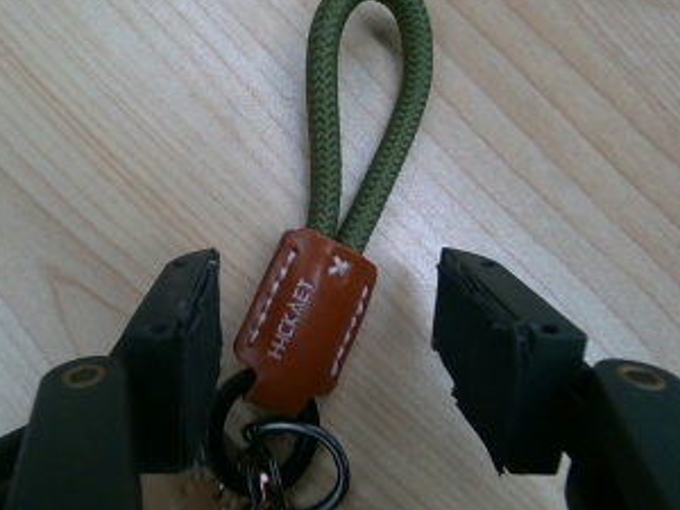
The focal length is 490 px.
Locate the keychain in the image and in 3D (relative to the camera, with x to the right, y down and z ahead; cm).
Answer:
(307, 316), at (-0.7, 1.3, 10.6)

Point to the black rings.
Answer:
(279, 456)

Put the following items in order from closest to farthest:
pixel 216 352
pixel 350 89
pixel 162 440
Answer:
pixel 162 440
pixel 216 352
pixel 350 89

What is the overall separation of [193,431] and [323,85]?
0.254 feet

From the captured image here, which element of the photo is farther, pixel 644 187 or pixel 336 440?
pixel 644 187

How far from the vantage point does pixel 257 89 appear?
0.124 metres

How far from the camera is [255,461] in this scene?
106mm

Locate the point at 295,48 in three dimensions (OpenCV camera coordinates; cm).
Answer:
(-1.1, -5.3, 12.6)

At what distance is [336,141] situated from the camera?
113 mm

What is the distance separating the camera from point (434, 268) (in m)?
0.124

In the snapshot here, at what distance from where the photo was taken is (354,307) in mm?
112

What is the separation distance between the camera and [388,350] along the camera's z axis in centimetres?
12.1

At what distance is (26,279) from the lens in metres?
0.113

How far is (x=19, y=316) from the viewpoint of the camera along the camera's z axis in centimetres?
11.2

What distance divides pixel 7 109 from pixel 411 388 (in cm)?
12.2

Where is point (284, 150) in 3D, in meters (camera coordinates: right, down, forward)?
(-0.014, -0.026, 0.123)

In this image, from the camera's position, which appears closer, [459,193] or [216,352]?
[216,352]

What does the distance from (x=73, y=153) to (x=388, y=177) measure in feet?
0.257

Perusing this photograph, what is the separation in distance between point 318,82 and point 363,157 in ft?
0.075
